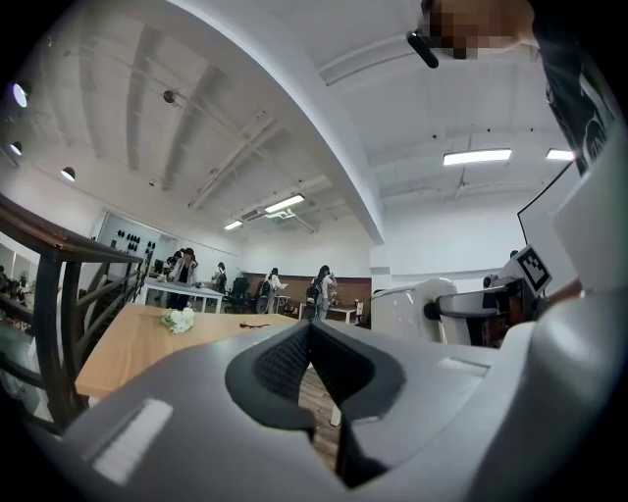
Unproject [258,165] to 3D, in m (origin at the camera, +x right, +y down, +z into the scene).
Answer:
(-1.244, -1.980, 3.132)

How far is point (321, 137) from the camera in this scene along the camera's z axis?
1.078 m

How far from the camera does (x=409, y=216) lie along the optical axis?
324.7 cm

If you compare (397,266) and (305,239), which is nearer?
(397,266)

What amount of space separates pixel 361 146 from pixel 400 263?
263.8cm

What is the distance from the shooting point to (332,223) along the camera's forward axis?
4.602m

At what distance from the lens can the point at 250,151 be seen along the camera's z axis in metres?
2.655

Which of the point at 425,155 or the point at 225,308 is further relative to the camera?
the point at 225,308

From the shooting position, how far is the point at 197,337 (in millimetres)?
520

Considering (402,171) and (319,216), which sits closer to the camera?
(402,171)

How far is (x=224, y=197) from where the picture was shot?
4482mm

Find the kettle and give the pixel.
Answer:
(412, 309)

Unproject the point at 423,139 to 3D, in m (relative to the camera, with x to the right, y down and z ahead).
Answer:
(2.055, -1.997, 1.950)

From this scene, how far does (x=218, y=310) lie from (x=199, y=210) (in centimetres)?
516.9

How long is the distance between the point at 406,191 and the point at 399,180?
305 millimetres

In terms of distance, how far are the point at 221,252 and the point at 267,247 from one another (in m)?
2.172

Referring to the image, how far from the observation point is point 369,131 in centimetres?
210.8

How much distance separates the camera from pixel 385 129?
2.001 meters
